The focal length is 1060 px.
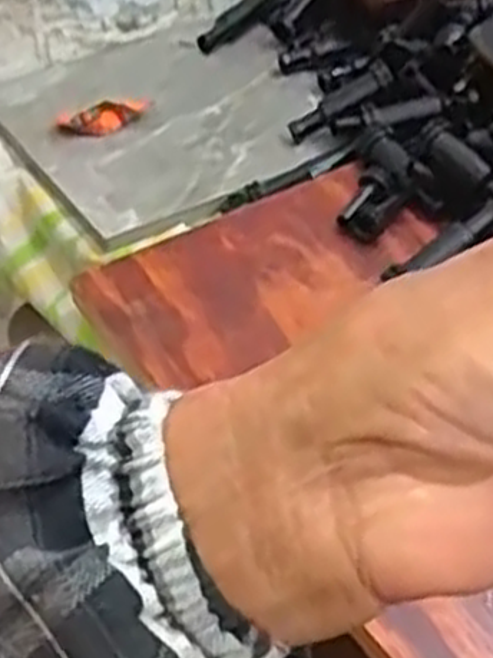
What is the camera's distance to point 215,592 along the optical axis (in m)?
0.207

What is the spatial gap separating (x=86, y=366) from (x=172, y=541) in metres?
0.046

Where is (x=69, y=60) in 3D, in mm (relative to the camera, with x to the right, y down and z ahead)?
(-123, -184, 756)

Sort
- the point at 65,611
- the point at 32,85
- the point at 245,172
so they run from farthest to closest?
the point at 32,85 → the point at 245,172 → the point at 65,611

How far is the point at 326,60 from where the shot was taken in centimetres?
71.9

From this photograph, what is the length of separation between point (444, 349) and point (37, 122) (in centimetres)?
55.2

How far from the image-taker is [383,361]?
19.1 centimetres

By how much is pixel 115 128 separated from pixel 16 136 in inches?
2.61

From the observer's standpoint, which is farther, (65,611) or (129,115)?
(129,115)

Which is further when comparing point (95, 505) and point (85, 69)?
point (85, 69)

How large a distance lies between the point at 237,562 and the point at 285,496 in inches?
0.70

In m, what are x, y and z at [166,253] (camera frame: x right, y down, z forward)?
(-0.042, -0.040, 0.573)

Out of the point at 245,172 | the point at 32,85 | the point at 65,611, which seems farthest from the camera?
the point at 32,85

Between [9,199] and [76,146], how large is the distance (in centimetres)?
5.3

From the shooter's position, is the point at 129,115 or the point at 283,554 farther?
the point at 129,115

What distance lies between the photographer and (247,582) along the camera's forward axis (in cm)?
20.7

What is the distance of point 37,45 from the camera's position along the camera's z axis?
738 millimetres

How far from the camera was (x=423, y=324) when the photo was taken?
189mm

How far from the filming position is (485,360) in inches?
7.27

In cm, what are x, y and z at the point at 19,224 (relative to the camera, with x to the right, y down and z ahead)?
(-14.0, -6.4, 66.2)

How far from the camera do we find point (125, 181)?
63.7 cm

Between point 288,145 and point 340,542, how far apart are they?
0.485m

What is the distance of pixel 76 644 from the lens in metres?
0.193
